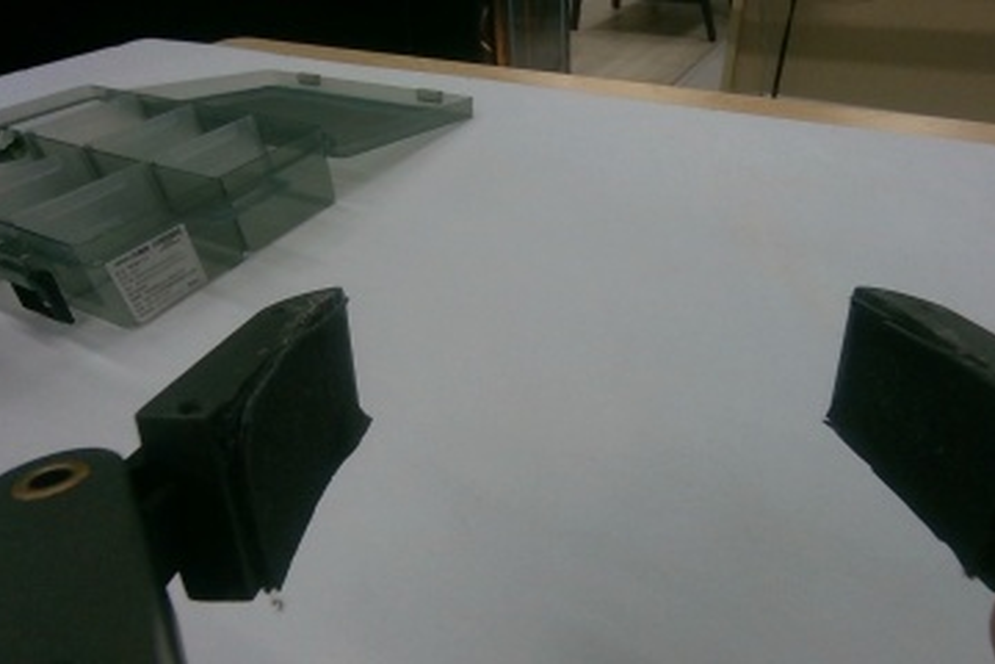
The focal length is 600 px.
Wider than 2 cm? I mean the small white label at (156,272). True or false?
True

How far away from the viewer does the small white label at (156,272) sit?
It's about 9.7 in away.

